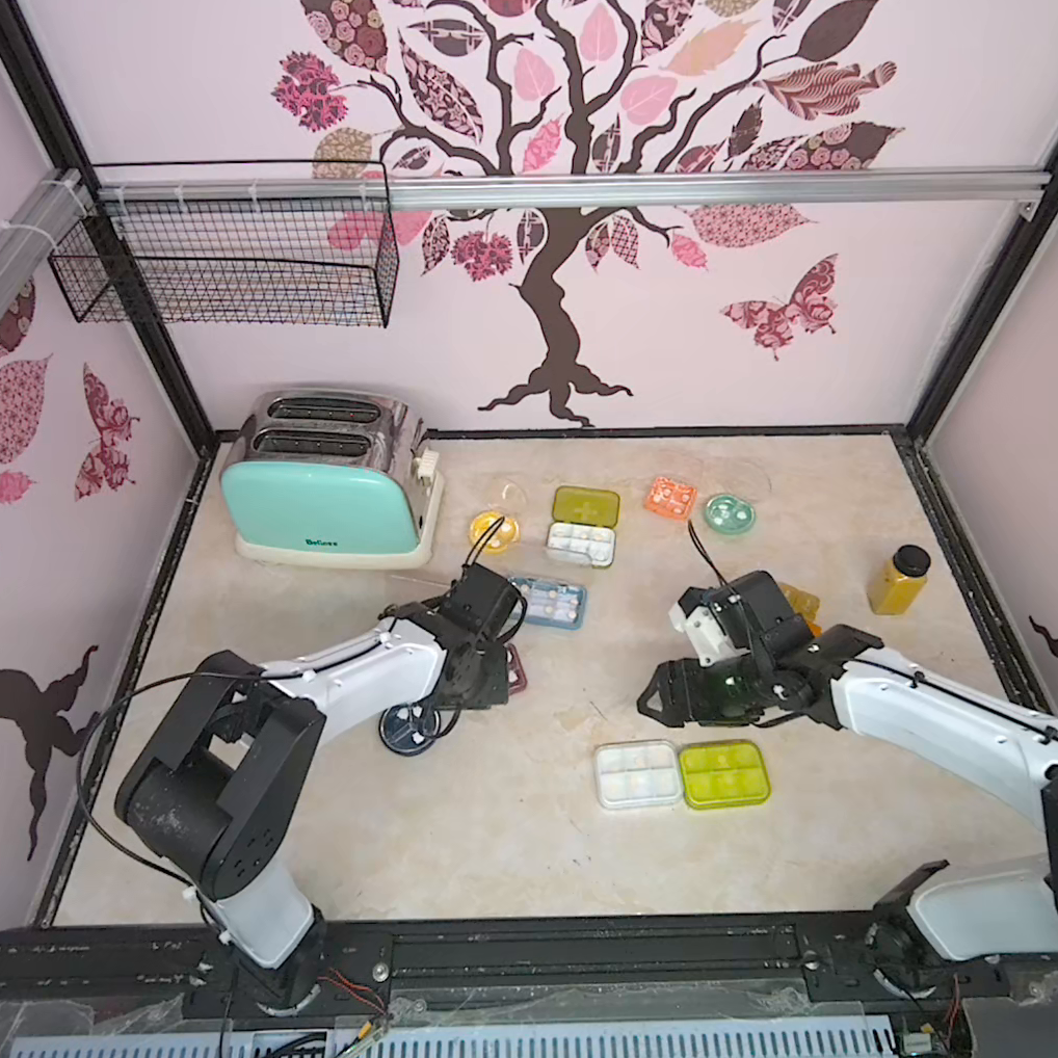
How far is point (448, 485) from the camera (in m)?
1.156
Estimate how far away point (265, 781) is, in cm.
45.8
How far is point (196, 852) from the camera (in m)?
0.451
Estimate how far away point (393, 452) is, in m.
1.003
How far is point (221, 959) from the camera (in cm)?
74.9
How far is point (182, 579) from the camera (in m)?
1.065
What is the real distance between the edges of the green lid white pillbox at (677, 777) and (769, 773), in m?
0.105
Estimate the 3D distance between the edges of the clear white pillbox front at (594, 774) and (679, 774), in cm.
9.8
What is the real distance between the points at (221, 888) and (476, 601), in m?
0.344
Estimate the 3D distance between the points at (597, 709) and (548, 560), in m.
0.226
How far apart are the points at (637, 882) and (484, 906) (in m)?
0.164
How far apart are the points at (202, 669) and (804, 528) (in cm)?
88.0
